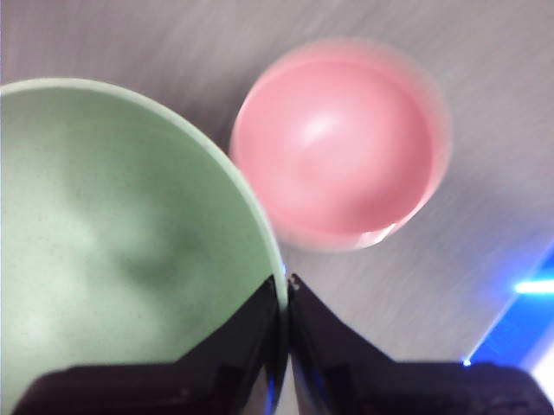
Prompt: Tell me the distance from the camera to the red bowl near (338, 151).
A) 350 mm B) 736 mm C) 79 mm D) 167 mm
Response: A)

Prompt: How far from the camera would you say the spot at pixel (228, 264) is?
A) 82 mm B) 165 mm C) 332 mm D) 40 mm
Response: B)

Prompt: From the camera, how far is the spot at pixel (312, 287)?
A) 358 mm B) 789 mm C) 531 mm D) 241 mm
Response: A)

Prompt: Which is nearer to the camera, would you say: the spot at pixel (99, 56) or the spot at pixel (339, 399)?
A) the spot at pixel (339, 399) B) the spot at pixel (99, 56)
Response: A)

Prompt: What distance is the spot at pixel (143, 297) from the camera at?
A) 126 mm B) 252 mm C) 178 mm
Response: C)

